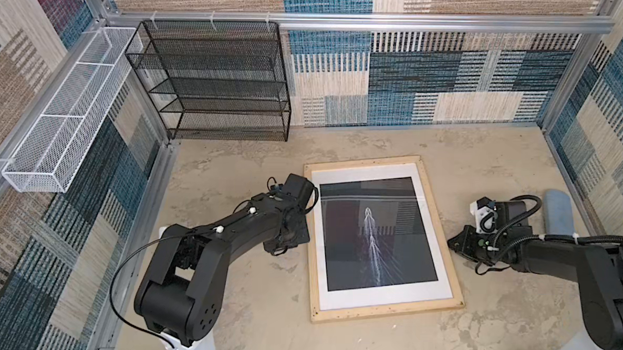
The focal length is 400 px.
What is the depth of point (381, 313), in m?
0.861
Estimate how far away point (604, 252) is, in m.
0.513
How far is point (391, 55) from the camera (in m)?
1.085
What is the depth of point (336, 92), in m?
1.174
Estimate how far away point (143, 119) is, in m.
1.161
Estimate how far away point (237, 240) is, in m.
0.568
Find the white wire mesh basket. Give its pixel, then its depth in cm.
(51, 158), 71.5 cm
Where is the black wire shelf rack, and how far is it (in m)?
(207, 80), 1.128 m
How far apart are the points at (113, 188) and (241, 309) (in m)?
0.453
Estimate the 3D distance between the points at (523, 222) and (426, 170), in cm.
36.7
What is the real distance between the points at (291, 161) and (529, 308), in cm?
70.9
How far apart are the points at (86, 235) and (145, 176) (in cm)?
30.8
